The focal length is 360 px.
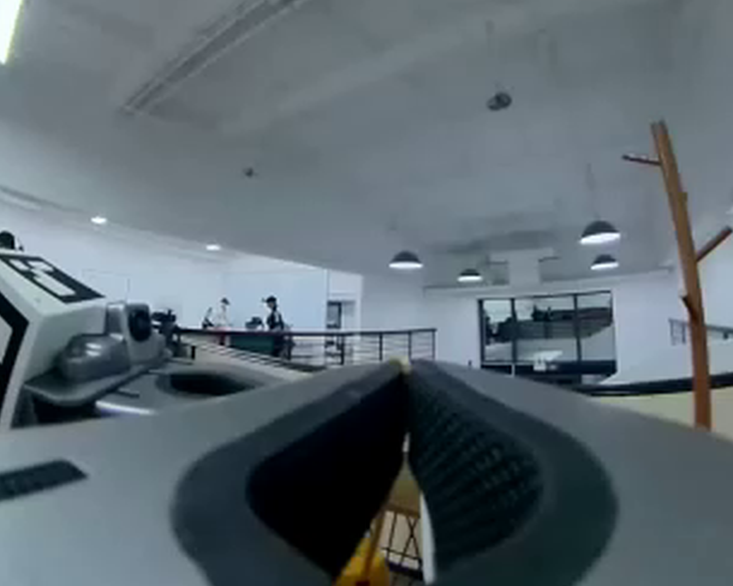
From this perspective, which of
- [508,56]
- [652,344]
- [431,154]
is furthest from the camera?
[652,344]

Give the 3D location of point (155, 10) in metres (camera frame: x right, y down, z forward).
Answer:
(-1.846, -2.132, 2.183)

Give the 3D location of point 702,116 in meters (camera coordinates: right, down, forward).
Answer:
(3.002, -1.349, 2.152)

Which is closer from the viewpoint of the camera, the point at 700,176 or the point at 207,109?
the point at 700,176

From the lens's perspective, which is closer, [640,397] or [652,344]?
[640,397]

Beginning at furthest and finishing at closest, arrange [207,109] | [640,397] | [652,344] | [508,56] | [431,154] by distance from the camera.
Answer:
[652,344] > [431,154] > [207,109] > [508,56] > [640,397]

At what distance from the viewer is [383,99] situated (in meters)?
3.466

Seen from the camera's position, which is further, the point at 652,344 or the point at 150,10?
the point at 652,344

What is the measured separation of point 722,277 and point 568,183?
258.4cm

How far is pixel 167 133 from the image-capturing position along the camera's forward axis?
13.626 feet

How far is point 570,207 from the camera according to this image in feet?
18.305

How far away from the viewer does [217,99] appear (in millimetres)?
3619

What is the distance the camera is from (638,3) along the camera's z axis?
175.7 centimetres

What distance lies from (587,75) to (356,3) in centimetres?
241.9

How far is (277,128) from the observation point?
418.8 centimetres

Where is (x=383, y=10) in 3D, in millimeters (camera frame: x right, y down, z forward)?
(83, -2189, 2272)

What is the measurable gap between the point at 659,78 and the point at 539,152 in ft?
5.970

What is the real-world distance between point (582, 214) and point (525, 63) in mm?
4045

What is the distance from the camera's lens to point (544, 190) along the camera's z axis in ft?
17.042

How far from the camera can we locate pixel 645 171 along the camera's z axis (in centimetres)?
426.1

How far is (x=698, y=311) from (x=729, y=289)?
4.221 m

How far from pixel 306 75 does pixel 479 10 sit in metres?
1.841

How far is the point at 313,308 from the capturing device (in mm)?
7032
